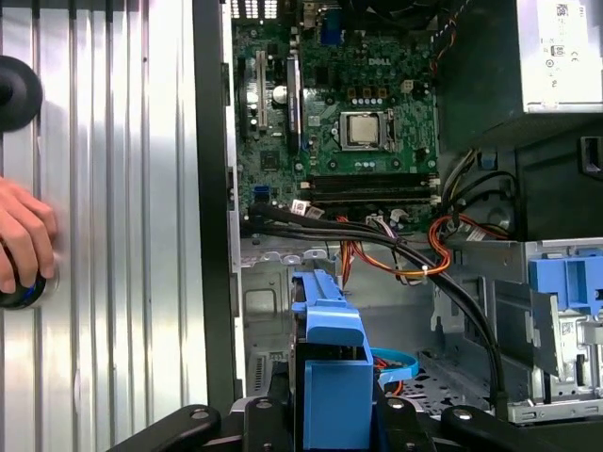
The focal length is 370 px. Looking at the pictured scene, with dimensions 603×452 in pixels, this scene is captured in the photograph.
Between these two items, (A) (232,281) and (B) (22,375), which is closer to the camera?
(A) (232,281)

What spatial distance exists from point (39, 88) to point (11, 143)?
0.224ft

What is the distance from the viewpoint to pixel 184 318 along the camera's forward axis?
1.386ft

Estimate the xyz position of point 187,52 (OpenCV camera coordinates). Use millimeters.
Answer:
(-133, -209, 431)

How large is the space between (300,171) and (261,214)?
3.54 inches

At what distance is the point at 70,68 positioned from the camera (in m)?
0.419

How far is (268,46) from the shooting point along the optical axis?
421 millimetres

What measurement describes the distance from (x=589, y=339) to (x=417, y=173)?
22.5 cm

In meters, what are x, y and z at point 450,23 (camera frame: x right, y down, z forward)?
(0.162, -0.226, 0.401)

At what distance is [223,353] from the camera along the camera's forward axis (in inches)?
10.12

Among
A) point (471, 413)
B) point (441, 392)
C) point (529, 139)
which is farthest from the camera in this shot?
point (529, 139)

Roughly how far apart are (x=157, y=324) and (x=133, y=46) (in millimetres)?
321

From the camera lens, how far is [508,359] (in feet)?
1.047

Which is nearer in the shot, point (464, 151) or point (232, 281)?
point (232, 281)

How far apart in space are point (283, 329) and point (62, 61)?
395 millimetres

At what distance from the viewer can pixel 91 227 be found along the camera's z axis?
0.417m

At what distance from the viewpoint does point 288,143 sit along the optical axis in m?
0.370

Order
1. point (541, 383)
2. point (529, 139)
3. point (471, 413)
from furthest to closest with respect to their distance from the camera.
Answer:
1. point (529, 139)
2. point (541, 383)
3. point (471, 413)

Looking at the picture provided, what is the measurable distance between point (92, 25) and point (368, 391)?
0.495 metres

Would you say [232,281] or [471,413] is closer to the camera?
[471,413]

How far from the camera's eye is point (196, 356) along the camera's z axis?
1.386 ft

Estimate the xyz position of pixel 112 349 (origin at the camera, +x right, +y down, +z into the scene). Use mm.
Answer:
(-213, 134, 416)

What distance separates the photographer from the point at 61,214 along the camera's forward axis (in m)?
0.414
